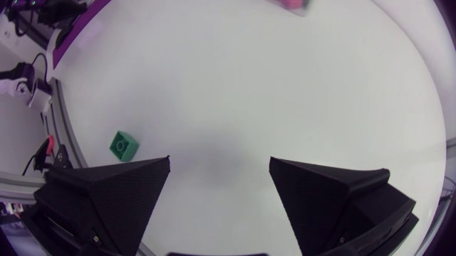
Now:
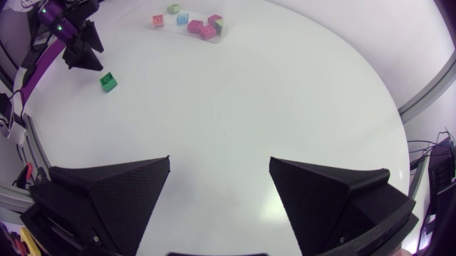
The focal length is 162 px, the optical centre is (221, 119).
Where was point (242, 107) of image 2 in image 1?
[333, 106]
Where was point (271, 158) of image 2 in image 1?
on the gripper
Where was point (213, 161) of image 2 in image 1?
hidden
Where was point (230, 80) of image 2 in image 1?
[320, 66]
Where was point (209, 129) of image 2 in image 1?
[294, 128]
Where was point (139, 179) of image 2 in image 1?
on the gripper
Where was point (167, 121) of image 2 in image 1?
[239, 108]
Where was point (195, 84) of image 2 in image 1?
[279, 64]
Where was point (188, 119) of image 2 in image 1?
[269, 109]
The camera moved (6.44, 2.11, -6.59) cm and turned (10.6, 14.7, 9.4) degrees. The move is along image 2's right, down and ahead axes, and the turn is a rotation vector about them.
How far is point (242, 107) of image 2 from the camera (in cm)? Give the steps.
Same point in image 1: (333, 106)
Lens distortion: too large to triangulate
Depth ≈ 28.9 cm
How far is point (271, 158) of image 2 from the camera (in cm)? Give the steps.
Same point in image 1: it moves with the camera, so can't triangulate
Depth ≈ 10.2 cm
